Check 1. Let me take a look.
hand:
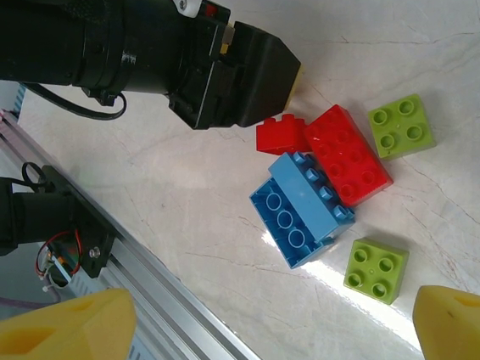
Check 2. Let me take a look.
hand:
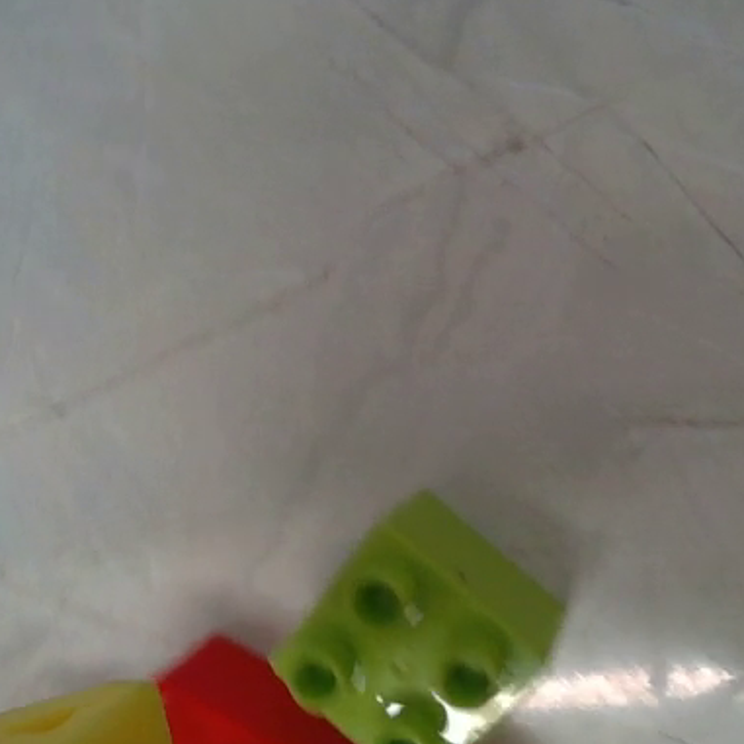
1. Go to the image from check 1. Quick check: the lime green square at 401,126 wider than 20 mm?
yes
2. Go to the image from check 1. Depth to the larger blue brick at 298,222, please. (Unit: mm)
239 mm
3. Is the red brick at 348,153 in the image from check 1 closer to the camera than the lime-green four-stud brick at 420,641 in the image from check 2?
no
